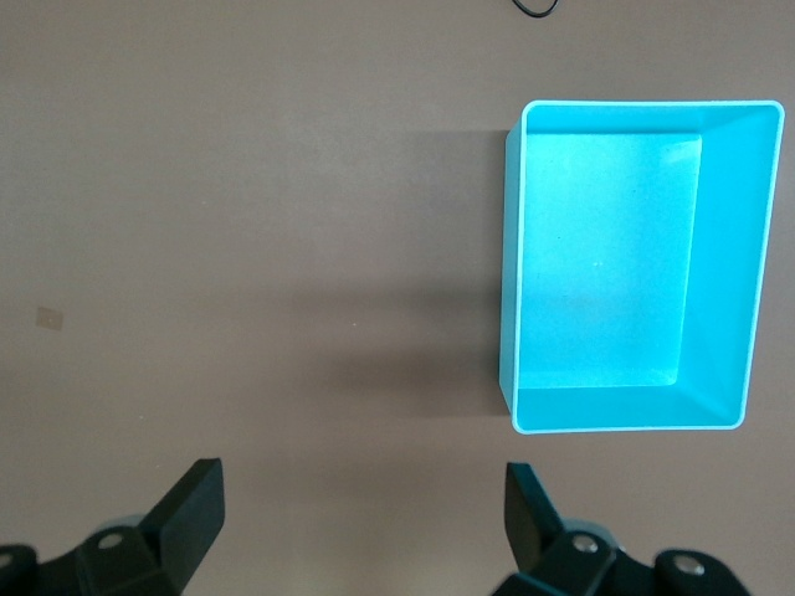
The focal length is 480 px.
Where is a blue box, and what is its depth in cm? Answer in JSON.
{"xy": [639, 201], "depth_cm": 55.4}
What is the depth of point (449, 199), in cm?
54.9
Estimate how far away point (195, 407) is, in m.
0.58
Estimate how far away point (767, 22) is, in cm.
52.8
